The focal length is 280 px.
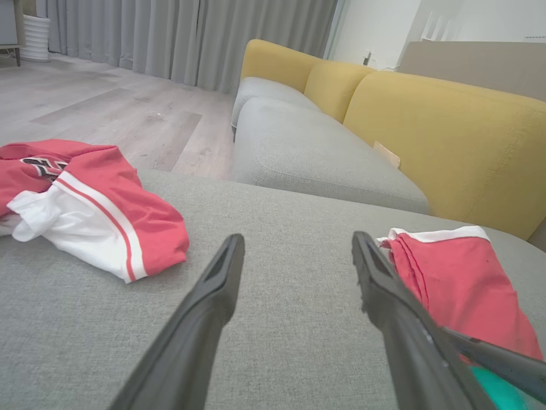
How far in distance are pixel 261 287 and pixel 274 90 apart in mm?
2025

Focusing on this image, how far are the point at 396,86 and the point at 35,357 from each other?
1406 mm

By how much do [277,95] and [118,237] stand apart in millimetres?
1782

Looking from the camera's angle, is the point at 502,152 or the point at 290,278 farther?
the point at 502,152

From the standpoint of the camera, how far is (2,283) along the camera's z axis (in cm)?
21.6

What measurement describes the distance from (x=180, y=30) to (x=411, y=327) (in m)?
3.96

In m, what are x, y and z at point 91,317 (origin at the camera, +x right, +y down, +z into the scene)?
(-0.132, 0.082, 0.207)

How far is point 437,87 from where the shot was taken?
980 millimetres

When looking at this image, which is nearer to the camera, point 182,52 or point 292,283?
point 292,283

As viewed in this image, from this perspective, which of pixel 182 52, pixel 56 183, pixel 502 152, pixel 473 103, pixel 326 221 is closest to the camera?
pixel 56 183

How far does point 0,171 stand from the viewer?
0.848ft

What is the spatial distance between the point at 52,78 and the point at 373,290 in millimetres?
2929

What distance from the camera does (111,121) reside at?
1727mm

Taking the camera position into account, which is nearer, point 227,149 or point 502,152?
point 502,152

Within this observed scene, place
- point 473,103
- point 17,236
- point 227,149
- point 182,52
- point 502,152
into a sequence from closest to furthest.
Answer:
point 17,236 → point 502,152 → point 473,103 → point 227,149 → point 182,52

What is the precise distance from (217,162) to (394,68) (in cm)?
133.5

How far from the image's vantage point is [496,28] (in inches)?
54.69

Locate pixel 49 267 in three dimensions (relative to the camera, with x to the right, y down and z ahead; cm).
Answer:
(-18.5, 5.2, 23.7)

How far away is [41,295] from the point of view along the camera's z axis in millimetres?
214

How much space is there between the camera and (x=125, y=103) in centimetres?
212.9

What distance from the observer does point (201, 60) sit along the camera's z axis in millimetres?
3472

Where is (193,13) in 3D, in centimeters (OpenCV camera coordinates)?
(-88.3, -214.0, 322.8)

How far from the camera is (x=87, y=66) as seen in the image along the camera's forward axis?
300.5cm
